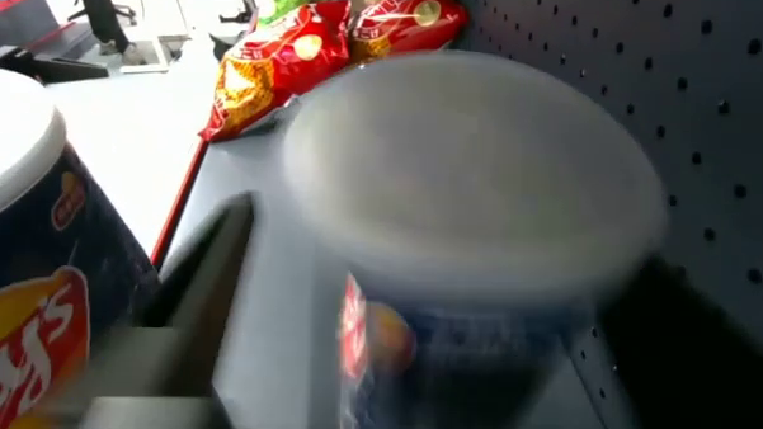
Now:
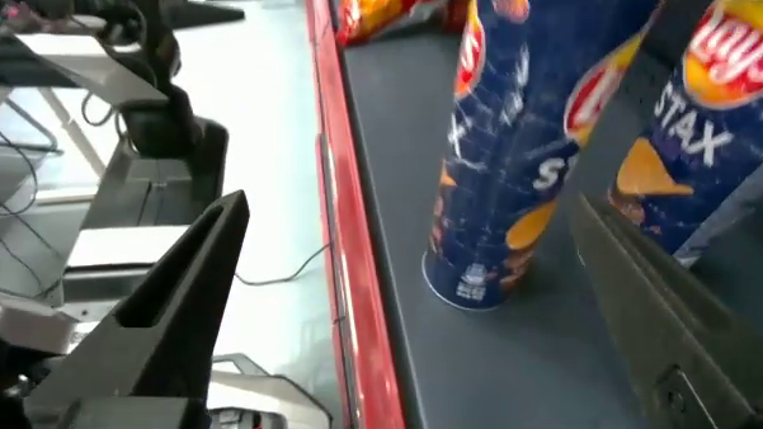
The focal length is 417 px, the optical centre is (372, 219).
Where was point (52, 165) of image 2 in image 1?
hidden
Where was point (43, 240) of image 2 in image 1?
hidden
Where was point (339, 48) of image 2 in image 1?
[205, 143]
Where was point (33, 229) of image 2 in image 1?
hidden
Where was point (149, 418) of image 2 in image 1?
on the gripper
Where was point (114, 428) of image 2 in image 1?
on the gripper
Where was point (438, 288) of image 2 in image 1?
out of view
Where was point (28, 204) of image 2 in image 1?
hidden
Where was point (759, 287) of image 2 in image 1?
out of view
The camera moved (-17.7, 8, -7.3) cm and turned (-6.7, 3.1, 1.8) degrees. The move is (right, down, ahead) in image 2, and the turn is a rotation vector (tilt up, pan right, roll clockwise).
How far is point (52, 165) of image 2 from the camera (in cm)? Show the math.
Match in image 1: hidden, so can't triangulate
Depth ≈ 178.9 cm
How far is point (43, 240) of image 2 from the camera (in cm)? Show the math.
Match in image 1: hidden, so can't triangulate
Depth ≈ 155.1 cm
